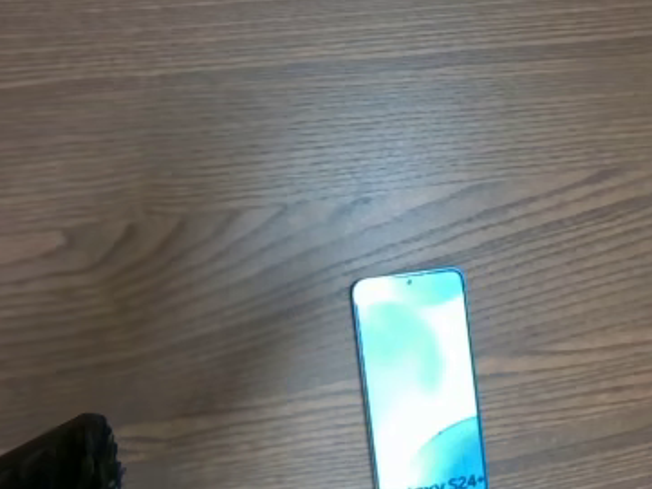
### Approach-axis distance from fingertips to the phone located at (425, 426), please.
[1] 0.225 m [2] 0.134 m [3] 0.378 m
[1] 0.225 m

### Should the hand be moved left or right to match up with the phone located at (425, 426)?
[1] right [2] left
[1] right

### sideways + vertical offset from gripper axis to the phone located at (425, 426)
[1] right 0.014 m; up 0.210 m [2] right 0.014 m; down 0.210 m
[2] right 0.014 m; down 0.210 m

